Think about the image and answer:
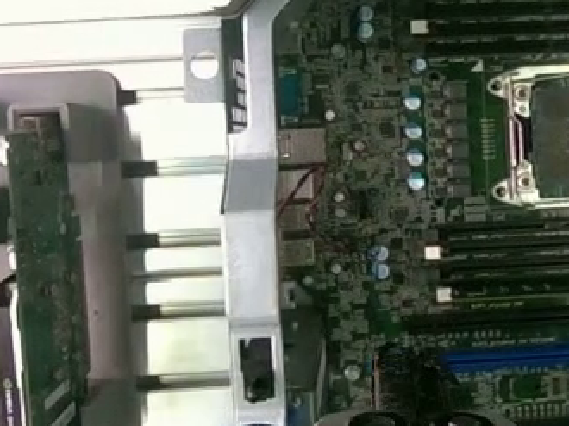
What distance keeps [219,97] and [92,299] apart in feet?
0.668

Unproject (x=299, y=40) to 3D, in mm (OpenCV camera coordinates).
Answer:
(8, -88, 342)

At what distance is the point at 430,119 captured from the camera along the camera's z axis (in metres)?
0.348

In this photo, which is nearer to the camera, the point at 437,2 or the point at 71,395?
the point at 437,2

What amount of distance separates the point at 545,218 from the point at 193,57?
0.213 meters

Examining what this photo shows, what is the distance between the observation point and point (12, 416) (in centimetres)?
32.2

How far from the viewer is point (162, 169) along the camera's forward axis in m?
0.387

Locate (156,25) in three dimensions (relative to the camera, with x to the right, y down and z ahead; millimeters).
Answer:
(-70, -103, 378)

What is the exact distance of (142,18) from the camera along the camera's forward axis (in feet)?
1.242

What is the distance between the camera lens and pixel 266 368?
8.54 inches

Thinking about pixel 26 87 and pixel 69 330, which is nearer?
pixel 69 330

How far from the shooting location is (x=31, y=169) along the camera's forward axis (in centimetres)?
31.9

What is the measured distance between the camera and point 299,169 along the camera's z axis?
0.329 metres

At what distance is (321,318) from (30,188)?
0.152 meters

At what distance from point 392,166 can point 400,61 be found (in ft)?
0.181

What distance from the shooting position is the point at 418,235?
354mm

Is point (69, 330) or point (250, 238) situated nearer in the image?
point (250, 238)
